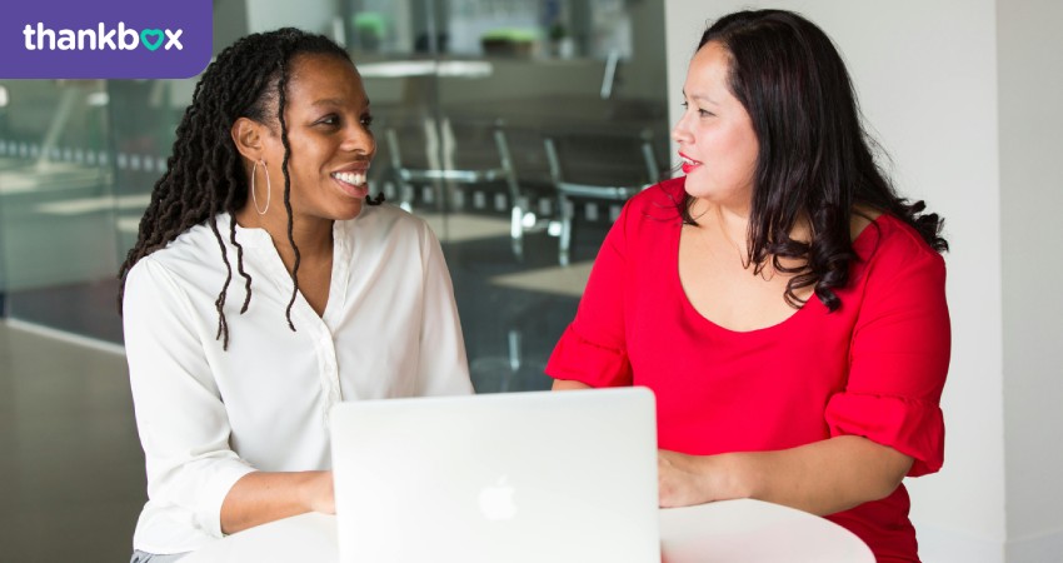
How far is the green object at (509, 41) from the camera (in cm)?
510.5
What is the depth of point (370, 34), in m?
5.148
